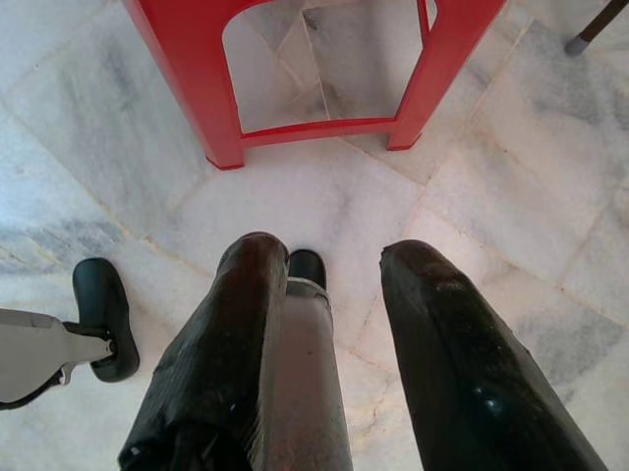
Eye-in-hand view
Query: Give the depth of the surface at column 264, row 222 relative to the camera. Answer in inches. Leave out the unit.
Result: 25
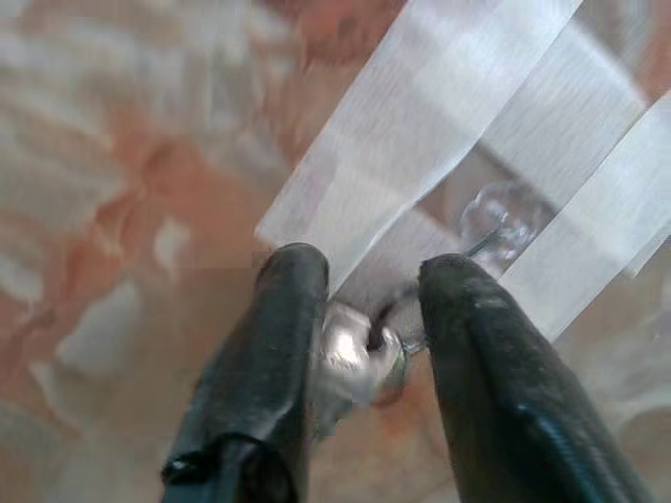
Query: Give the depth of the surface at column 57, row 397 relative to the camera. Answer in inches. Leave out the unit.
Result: 5
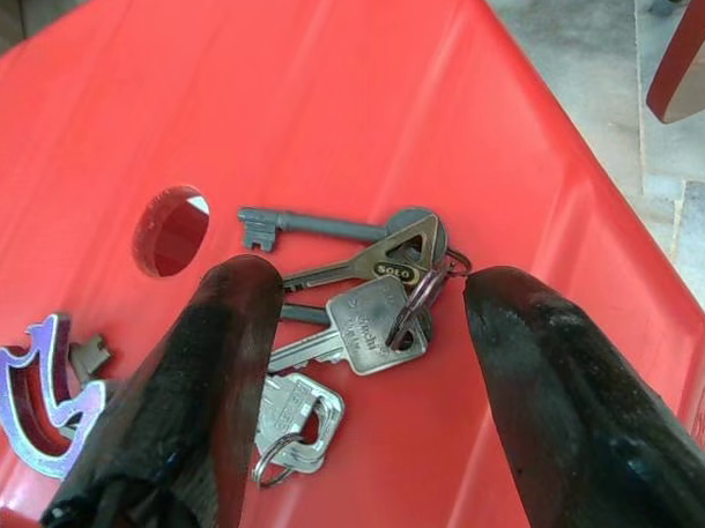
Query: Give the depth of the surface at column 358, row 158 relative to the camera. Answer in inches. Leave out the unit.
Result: 6
